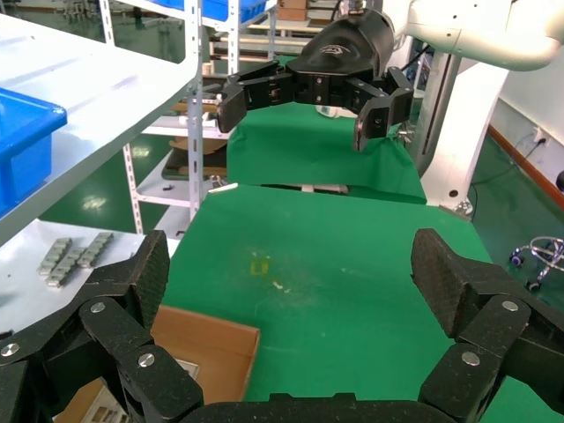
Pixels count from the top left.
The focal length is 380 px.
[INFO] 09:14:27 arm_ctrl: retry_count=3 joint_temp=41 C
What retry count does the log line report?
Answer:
The log line reports a retry count of 3.
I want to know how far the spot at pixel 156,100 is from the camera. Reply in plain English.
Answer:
Its depth is about 56.7 centimetres.
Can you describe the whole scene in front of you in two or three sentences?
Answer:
I'm looking over a green work surface, with the black fingers of my own gripper at the bottom of the view and another black gripper on a white robot arm across from me. On the left are white metal shelves holding blue bins and some small grey objects, and an open cardboard box sits at the lower left. The floor is dark green, and the wheeled base of a piece of furniture shows at the right edge.
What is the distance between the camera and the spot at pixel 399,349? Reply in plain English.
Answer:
That's 56.6 centimetres.
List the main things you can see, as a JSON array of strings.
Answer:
["black gripper fingers", "white robot arm with a black gripper", "green work surface", "cardboard box", "white metal shelves", "blue bins", "small grey objects", "wheeled furniture base"]
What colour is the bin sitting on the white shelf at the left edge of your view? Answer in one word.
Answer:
Blue
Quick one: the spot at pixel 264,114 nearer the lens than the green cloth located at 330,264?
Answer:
no
